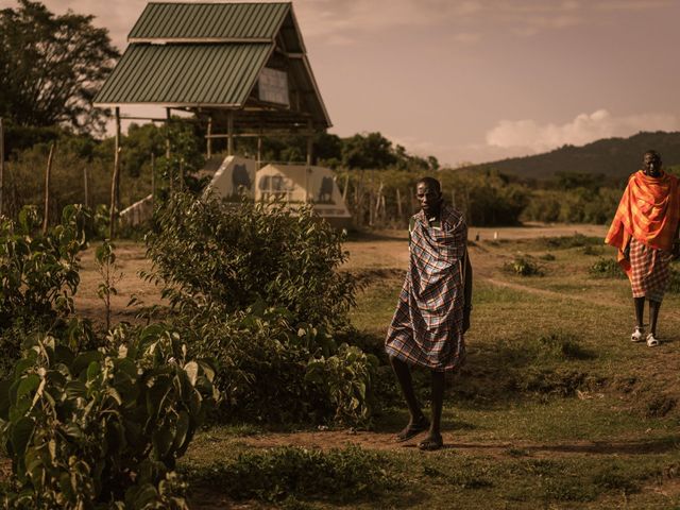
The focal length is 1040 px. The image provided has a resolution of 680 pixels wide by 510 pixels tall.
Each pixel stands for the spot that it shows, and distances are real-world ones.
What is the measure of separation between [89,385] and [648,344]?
6.57 meters

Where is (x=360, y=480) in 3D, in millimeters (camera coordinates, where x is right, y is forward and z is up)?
(114, 5707, -1243)

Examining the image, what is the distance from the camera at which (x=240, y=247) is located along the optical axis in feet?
29.7

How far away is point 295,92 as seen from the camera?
24469 millimetres

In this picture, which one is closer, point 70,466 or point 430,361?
point 70,466

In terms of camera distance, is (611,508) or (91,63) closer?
(611,508)

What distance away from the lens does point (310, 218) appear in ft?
30.5

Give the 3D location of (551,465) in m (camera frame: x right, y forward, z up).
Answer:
(1.27, 6.20, -1.26)

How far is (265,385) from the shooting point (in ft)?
25.8

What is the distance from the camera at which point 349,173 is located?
30.1m

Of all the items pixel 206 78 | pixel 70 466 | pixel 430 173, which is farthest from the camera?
pixel 430 173

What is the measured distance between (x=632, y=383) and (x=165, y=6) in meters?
17.4

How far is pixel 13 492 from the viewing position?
5.20 m

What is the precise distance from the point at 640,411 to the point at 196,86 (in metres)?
15.1

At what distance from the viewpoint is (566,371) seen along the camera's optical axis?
9211 millimetres

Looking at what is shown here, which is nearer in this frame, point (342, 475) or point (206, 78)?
point (342, 475)

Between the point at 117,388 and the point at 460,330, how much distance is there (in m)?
2.65

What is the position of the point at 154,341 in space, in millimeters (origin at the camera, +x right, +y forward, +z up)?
(-983, 5492, -459)

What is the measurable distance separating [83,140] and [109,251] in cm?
2801

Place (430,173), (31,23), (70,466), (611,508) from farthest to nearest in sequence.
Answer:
(31,23) > (430,173) > (611,508) > (70,466)

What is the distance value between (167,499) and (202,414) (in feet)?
1.74

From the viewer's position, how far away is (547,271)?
17.5 m

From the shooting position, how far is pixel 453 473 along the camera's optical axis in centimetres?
597
